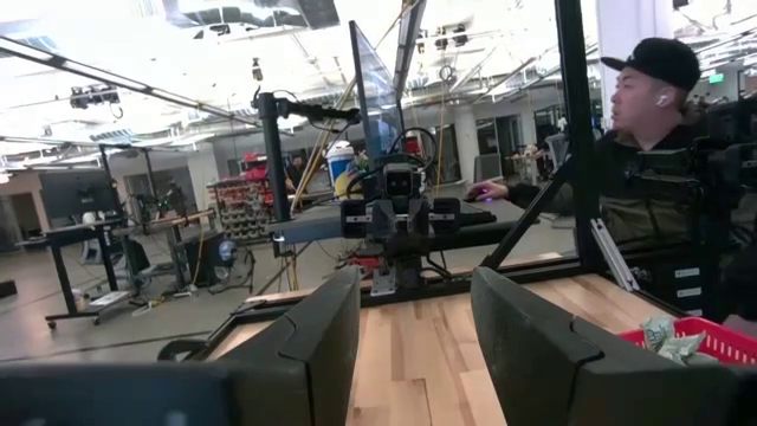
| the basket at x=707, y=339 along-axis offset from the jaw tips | 19.9 centimetres |
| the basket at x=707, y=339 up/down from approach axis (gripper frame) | 17.4 centimetres down |
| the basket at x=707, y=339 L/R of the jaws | right |
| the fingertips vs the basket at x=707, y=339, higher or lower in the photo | higher |
